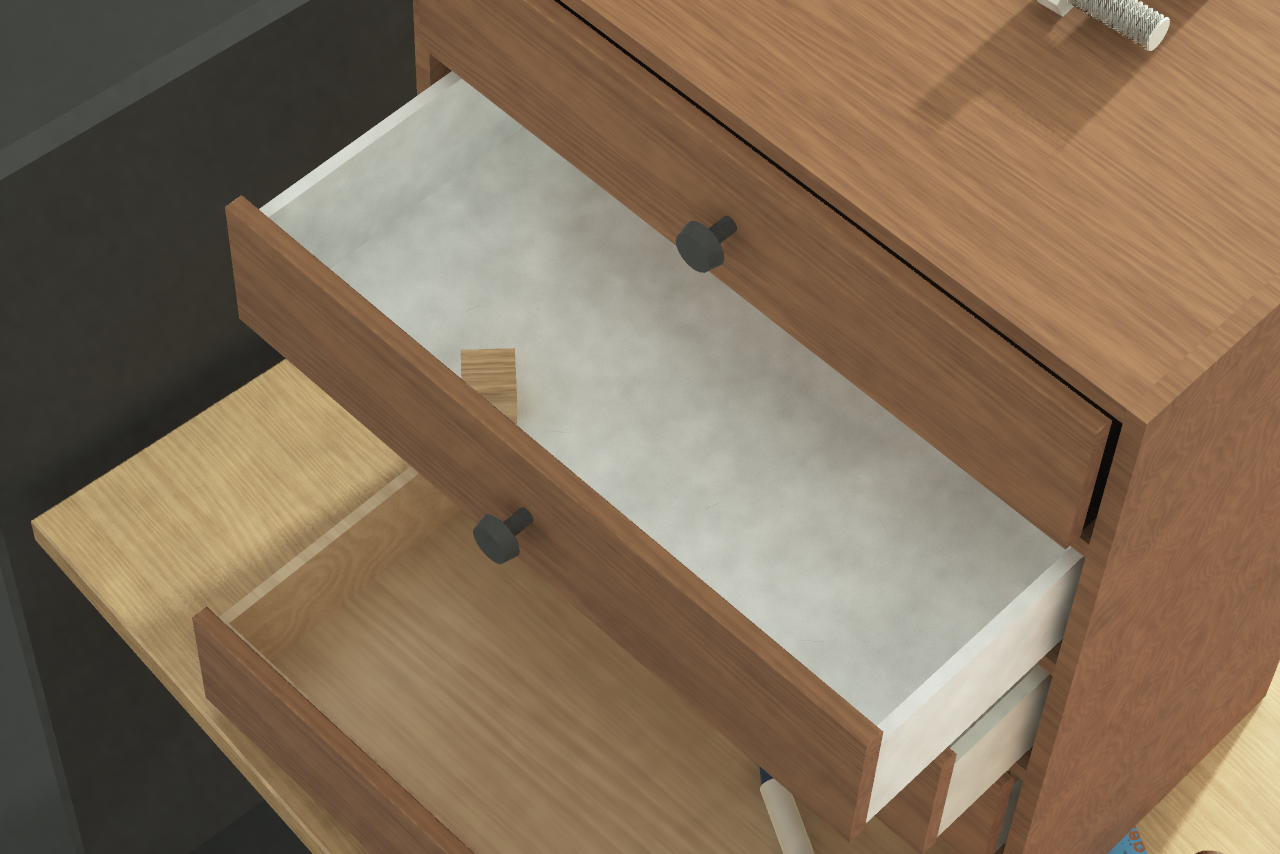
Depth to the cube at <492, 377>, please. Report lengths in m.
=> 1.66 metres
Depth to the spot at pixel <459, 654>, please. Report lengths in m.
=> 2.00 metres
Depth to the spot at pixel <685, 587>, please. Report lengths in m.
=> 1.51 metres
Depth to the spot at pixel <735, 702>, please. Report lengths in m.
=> 1.54 metres
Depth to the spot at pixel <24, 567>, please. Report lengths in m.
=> 2.17 metres
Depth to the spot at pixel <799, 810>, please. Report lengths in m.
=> 1.94 metres
